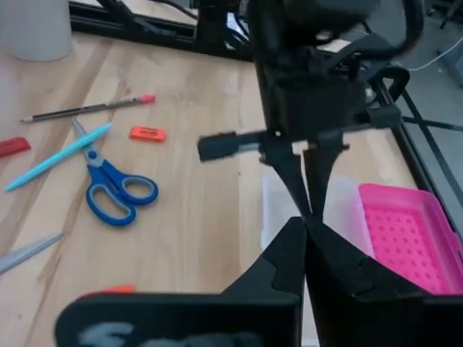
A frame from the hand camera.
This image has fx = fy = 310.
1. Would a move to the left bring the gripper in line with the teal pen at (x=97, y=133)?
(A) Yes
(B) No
(A) Yes
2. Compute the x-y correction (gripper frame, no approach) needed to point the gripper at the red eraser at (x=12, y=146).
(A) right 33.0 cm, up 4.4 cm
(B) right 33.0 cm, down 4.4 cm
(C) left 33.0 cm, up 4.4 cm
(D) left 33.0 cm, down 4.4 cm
(D) left 33.0 cm, down 4.4 cm
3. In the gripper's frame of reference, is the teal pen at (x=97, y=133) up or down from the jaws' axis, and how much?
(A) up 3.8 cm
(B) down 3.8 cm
(B) down 3.8 cm
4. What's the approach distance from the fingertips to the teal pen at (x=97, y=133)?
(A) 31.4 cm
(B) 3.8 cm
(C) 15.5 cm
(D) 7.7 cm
(A) 31.4 cm
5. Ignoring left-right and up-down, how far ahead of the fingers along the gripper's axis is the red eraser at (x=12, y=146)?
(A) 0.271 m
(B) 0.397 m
(A) 0.271 m
